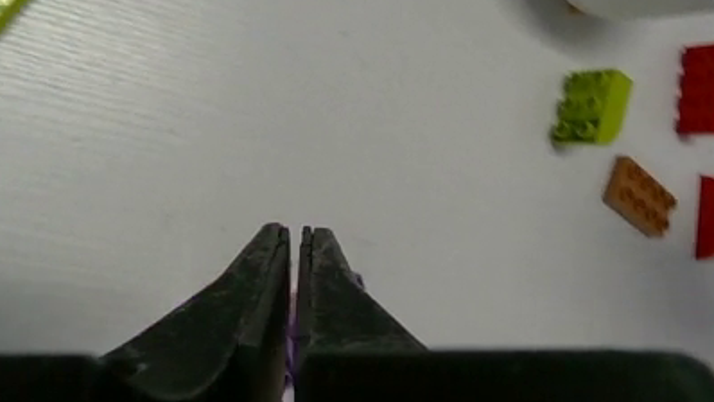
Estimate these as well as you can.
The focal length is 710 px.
Depth-wise, along the approach, the yellow-green lego at (596, 94) lies in front of the fingers by 21.0 cm.
Relative to the end effector, the yellow-green lego at (596, 94) falls on the right.
